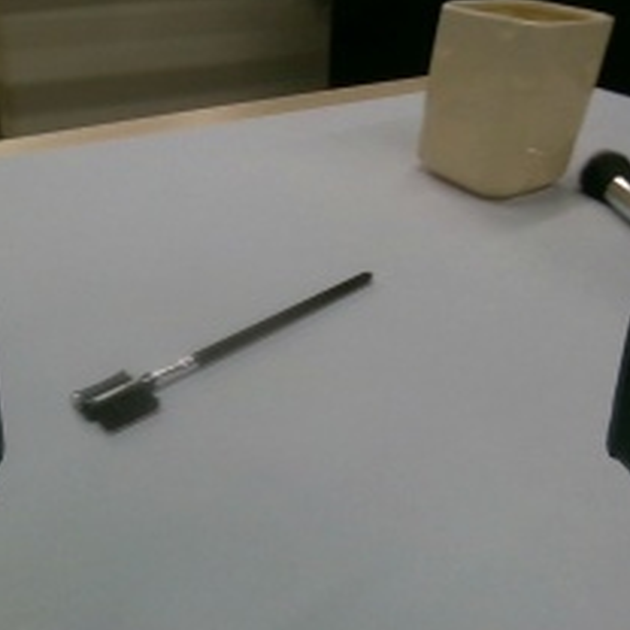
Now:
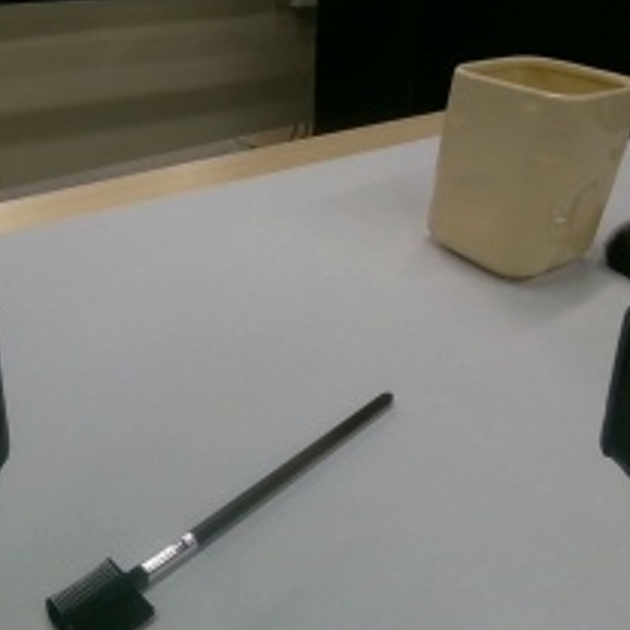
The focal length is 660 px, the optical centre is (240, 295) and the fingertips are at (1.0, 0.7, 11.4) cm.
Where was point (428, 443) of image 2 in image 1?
[401, 310]
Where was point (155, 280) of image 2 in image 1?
[166, 189]
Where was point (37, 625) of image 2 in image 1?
[64, 409]
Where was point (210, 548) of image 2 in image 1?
[207, 370]
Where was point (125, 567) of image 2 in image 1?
[136, 375]
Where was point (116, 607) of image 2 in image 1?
[129, 400]
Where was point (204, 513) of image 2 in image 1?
[203, 343]
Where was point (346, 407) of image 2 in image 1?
[330, 279]
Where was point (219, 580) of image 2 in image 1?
[215, 391]
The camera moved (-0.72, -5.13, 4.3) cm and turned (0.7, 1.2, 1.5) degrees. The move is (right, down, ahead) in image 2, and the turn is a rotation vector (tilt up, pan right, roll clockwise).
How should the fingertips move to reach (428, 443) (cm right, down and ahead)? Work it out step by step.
In image 1: (401, 310)
Lens distortion: small
With the camera's turn undone = (401, 310) rotated by (-0.7, -1.2, -1.5) degrees = (387, 314)
Shift in y = 314 - 443 = -129 px
Pixels from centre = 314 - 295 = 19 px
Depth = (focal length * move down - pixels from centre * move ahead) / shift = (660 * (-5.13) - 19 * 4.3) / (-129) = (-3385.8 - 81.7) / (-129) = -3467.5 / (-129) = 26.9 cm
Right of the camera = (x - centre x) * depth / focal length = (428 - 240) * 26.9 / 660 = 7.7 cm
Down from the camera = (y - centre y) * depth / focal length = (443 - 295) * 26.9 / 660 = 6.0 cm
From the fingertips = (right, down, depth) - fingertips = (7.7, 6.0, 26.9) - (1.0, 0.7, 11.4) = (6.7, 5.3, 15.5) cm
Between the fingers? no
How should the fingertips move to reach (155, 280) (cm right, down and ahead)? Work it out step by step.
In image 1: (166, 189)
Lens distortion: small
With the camera's turn undone = (166, 189) rotated by (-0.7, -1.2, -1.5) degrees = (149, 199)
Shift in y = 199 - 280 = -81 px
Pixels from centre = 199 - 295 = -96 px
Depth = (focal length * move down - pixels from centre * move ahead) / shift = (660 * (-5.13) - (-96) * 4.3) / (-81) = (-3385.8 - (-412.8)) / (-81) = -2973 / (-81) = 36.7 cm
Right of the camera = (x - centre x) * depth / focal length = (155 - 240) * 36.7 / 660 = -4.7 cm
Down from the camera = (y - centre y) * depth / focal length = (280 - 295) * 36.7 / 660 = -0.8 cm
From the fingertips = (right, down, depth) - fingertips = (-4.7, -0.8, 36.7) - (1.0, 0.7, 11.4) = (-5.7, -1.5, 25.3) cm
Between the fingers? no
